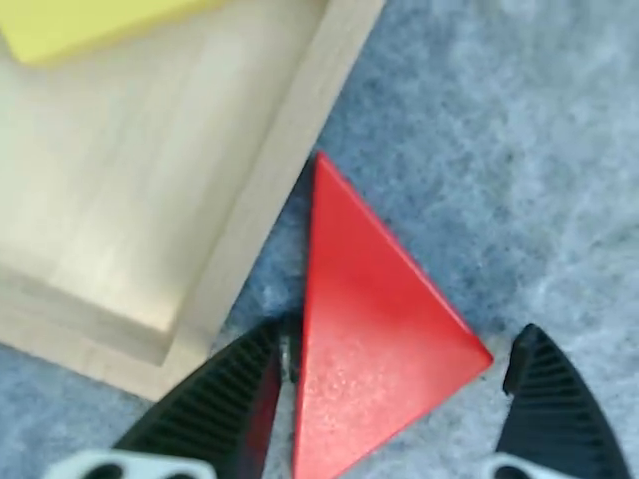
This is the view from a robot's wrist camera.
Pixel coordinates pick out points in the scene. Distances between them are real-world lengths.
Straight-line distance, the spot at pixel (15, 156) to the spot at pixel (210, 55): 50 mm.
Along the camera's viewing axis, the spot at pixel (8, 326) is 108 mm out.
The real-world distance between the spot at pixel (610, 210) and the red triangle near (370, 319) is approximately 67 mm.
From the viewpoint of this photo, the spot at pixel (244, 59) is 100 mm away.
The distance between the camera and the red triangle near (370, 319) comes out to 109 mm.
